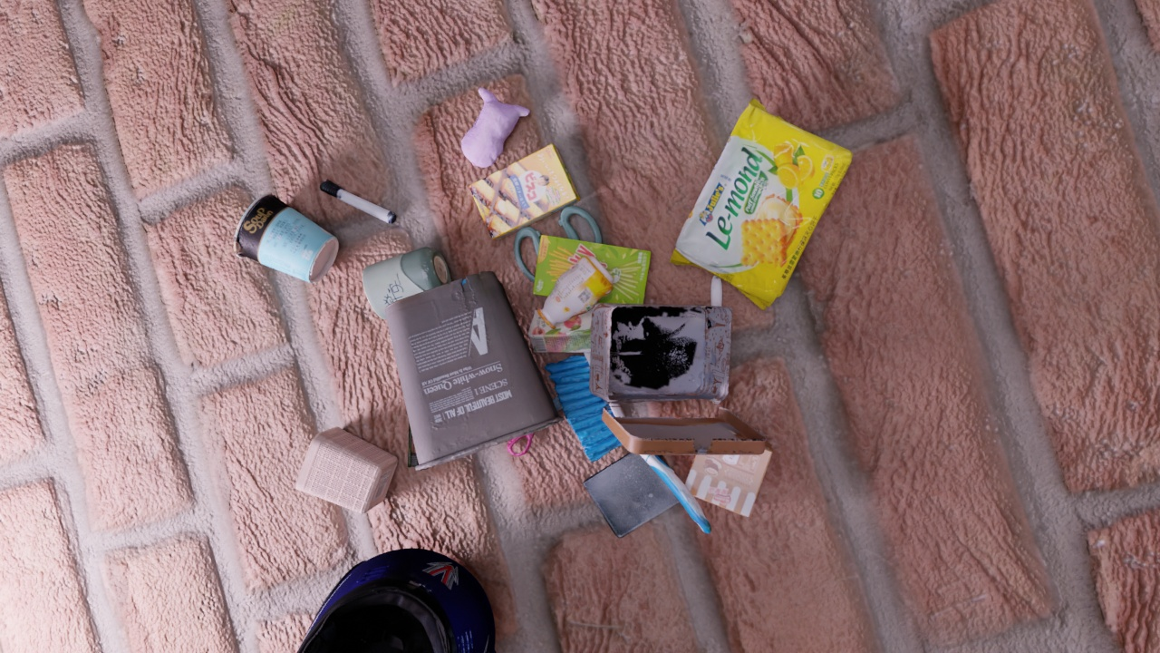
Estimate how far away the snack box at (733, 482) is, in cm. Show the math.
Opposite edges: (694, 459), (761, 484)
Actual size ≈ 9.7 cm
Size in the image = √((761 − 694)² + (484 − 459)²) = 72 px
Focal length ≈ 830 px
Distance = focal length × actual size / size in the image = 830 × 9.7 / 72 = 111.8 cm
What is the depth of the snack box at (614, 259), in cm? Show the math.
Opposite edges: (535, 265), (646, 282)
Actual size ≈ 15.8 cm
Size in the image = √((646 − 535)² + (282 − 265)²) = 112 px
Distance = focal length × actual size / size in the image = 830 × 15.8 / 112 = 117.1 cm
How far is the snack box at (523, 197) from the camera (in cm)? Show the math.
Opposite edges: (479, 214), (565, 171)
Actual size ≈ 13.9 cm
Size in the image = √((565 − 479)² + (214 − 171)²) = 96 px
Distance = focal length × actual size / size in the image = 830 × 13.9 / 96 = 120.2 cm
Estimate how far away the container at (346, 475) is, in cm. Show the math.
Opposite edges: (305, 454), (389, 486)
Actual size ≈ 13.3 cm
Size in the image = √((389 − 305)² + (486 − 454)²) = 90 px
Distance = focal length × actual size / size in the image = 830 × 13.3 / 90 = 122.7 cm
